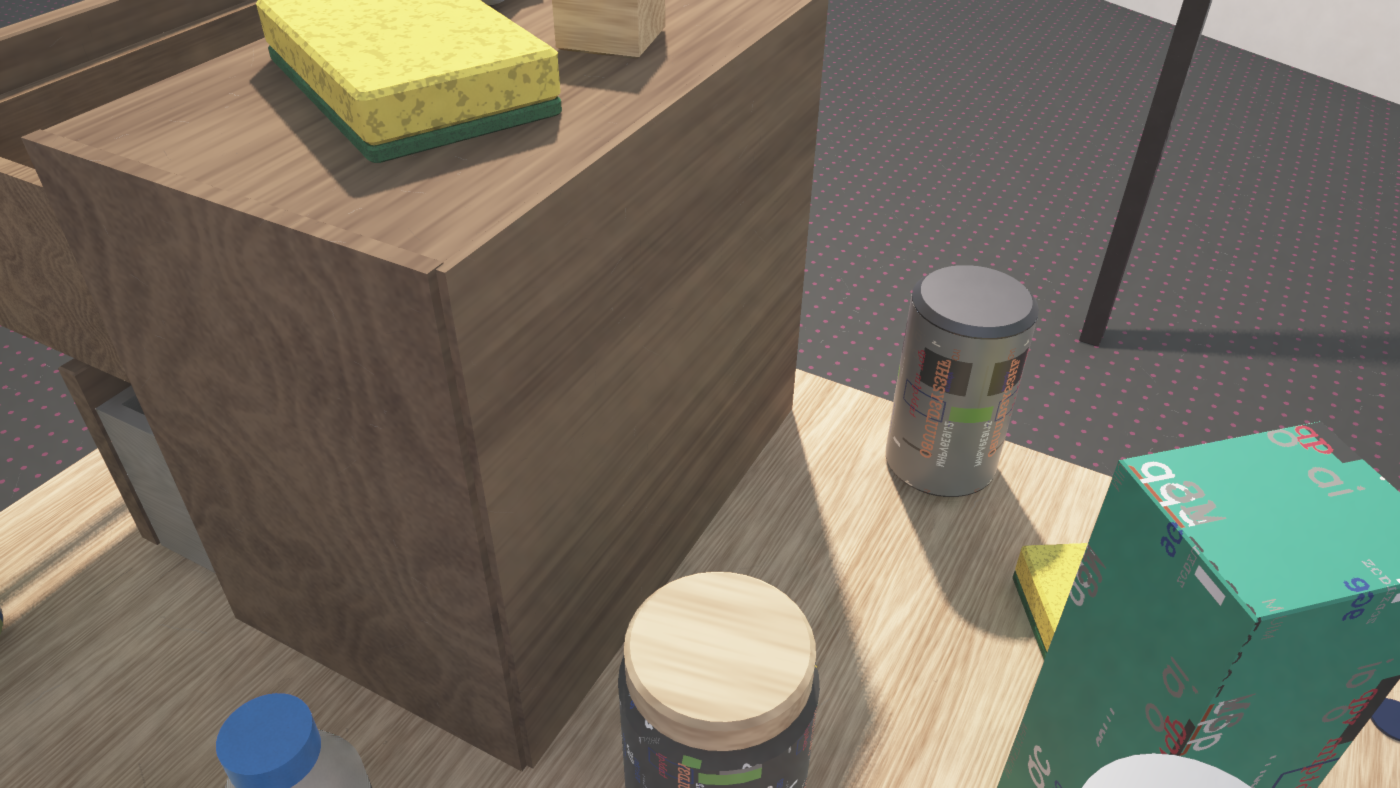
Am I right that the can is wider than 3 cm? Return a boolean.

true

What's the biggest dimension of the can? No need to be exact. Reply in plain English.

My estimate is 13 cm.

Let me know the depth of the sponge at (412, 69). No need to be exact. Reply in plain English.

Approximately 34 cm.

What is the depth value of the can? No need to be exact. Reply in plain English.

53 cm, roughly.

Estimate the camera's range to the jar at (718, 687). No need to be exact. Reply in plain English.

Its depth is about 32 cm.

